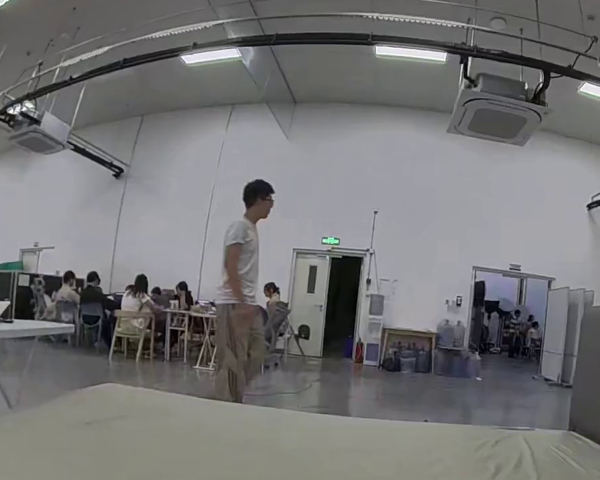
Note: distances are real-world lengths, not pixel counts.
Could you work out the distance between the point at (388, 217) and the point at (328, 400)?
Looks like 14.8 ft.
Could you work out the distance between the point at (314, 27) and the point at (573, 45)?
Looks like 12.7 ft.
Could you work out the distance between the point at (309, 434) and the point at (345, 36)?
Looks like 12.8 ft.
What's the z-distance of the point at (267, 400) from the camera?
That's 11.9 ft.
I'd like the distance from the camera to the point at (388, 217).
Looks like 24.6 ft.
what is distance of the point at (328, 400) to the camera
Roughly 12.4 ft from the viewpoint.
